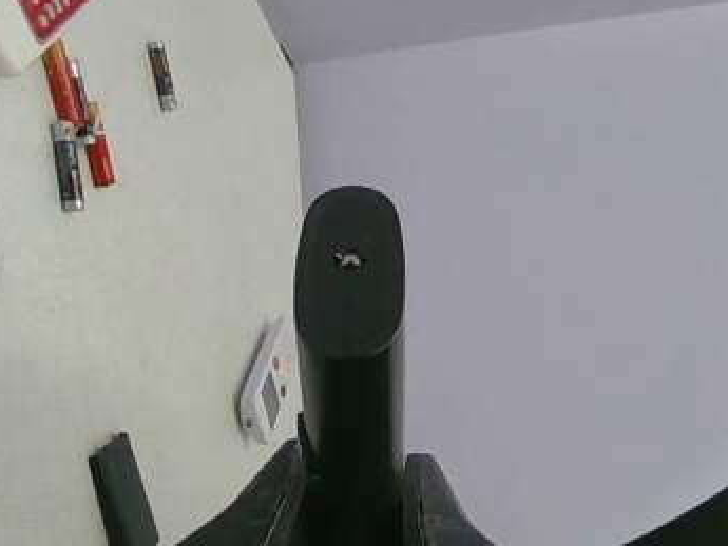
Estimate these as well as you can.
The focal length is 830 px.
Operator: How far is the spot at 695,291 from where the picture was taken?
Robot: 0.879 m
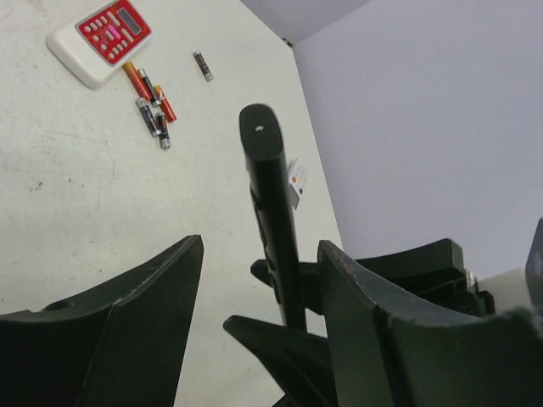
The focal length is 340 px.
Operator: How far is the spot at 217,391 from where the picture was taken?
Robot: 0.348 m
